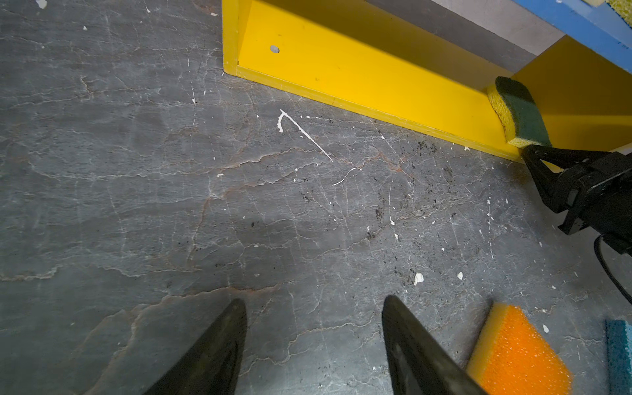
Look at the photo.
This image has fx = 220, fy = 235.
<question>What's the distance to the spot at (242, 185) from the camera position?</question>
<answer>17.7 centimetres</answer>
<question>Is the spot at (545, 312) set back farther from the camera than the spot at (352, 249)? Return a boolean.</question>
<answer>true</answer>
<question>How far from the camera would you say the orange sponge @ (516, 352) is?</question>
<answer>18.1 centimetres</answer>
